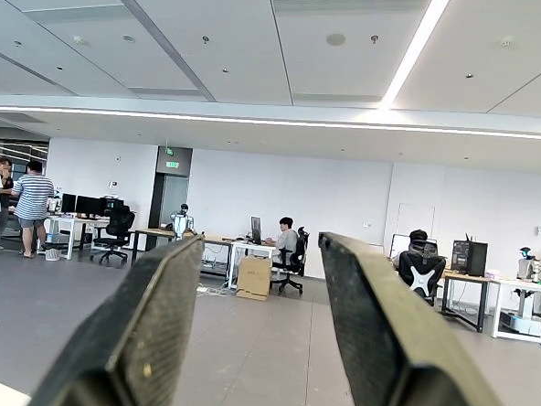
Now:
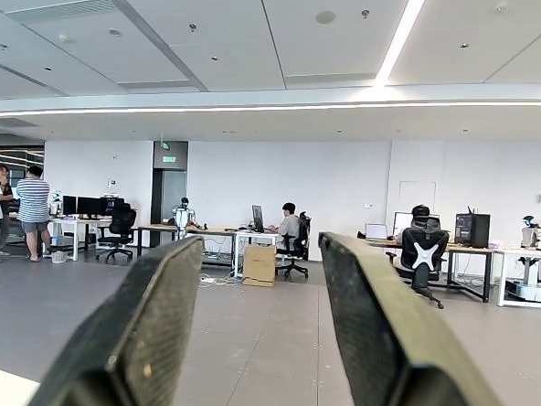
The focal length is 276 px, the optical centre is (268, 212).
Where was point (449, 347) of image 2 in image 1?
on the gripper
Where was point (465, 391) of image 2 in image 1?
on the gripper
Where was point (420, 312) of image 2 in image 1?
on the gripper
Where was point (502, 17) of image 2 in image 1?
[508, 52]
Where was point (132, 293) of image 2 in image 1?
on the gripper
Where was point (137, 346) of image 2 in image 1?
on the gripper
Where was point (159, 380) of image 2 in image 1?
on the gripper
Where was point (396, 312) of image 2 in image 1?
on the gripper
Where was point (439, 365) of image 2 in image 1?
on the gripper
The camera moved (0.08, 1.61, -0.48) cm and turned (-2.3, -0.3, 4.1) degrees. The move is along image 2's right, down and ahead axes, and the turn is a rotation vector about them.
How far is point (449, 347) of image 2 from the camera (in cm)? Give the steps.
Same point in image 1: it moves with the camera, so can't triangulate
Estimated depth ≈ 5.5 cm
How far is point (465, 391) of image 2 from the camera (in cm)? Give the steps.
Same point in image 1: it moves with the camera, so can't triangulate
Estimated depth ≈ 4.8 cm
